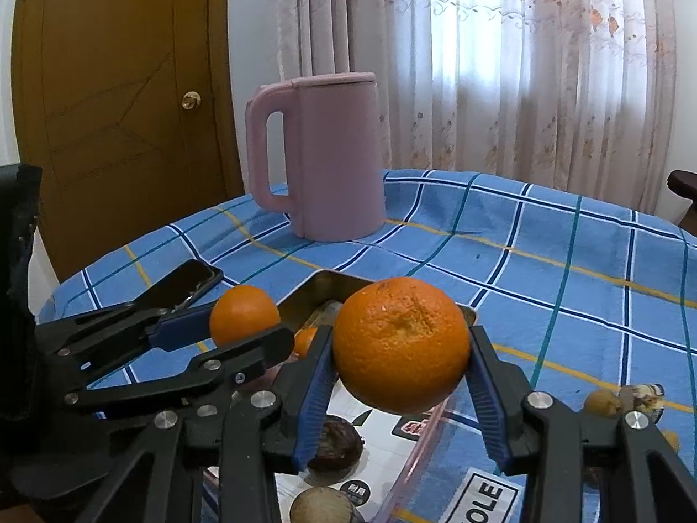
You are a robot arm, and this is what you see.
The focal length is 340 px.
Operator: What width must the gripper clear to close on the larger orange near [401, 352]?
(1) 2.3 cm
(2) 8.1 cm
(3) 4.3 cm
Robot: (3) 4.3 cm
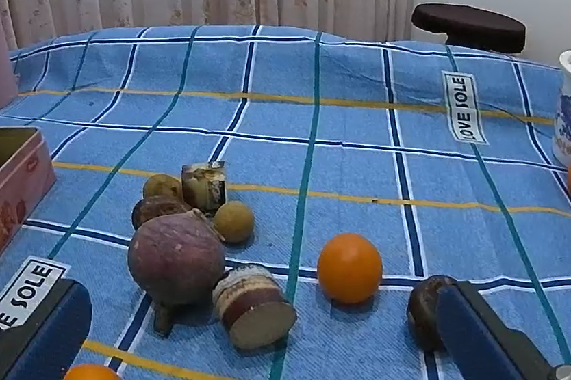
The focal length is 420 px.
Operator: What width must the gripper clear to close on the large purple round fruit near [176, 258]?
(1) 9.1 cm
(2) 4.8 cm
Robot: (2) 4.8 cm
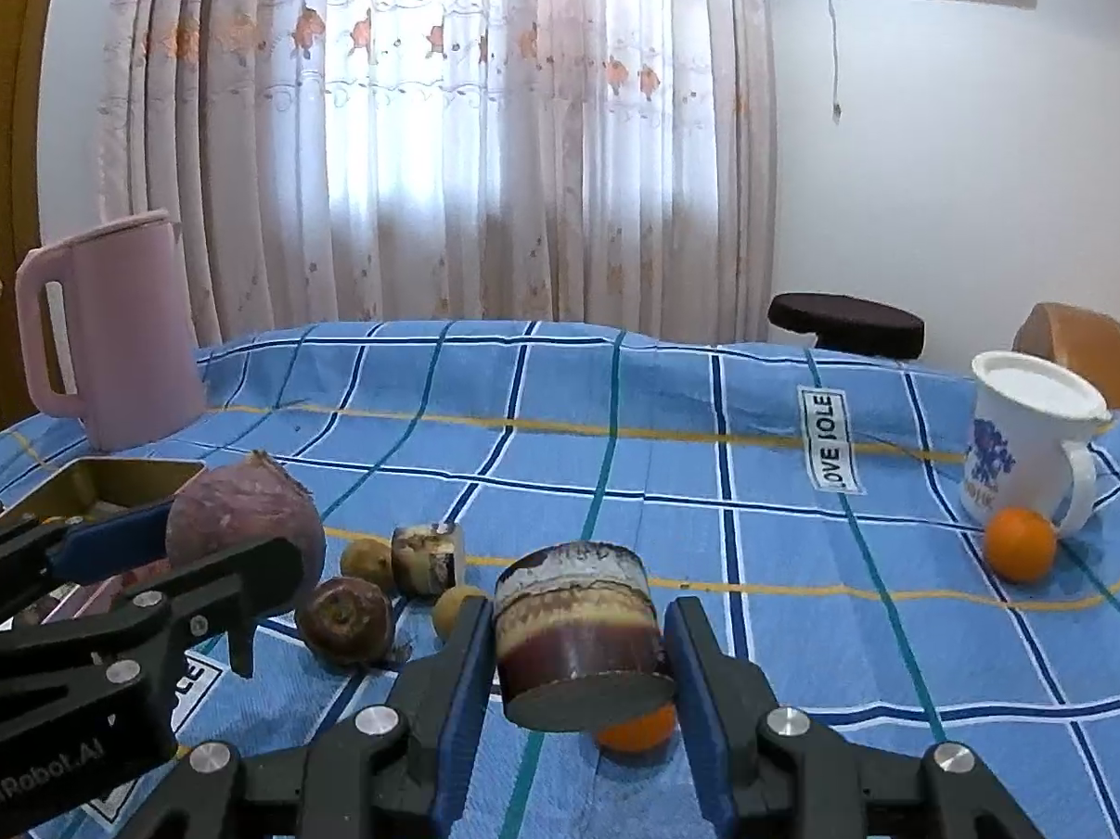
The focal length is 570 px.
Operator: What width must the gripper clear to close on the short brown-banded cylinder near [582, 632]?
(1) 1.8 cm
(2) 1.1 cm
(3) 3.2 cm
Robot: (3) 3.2 cm
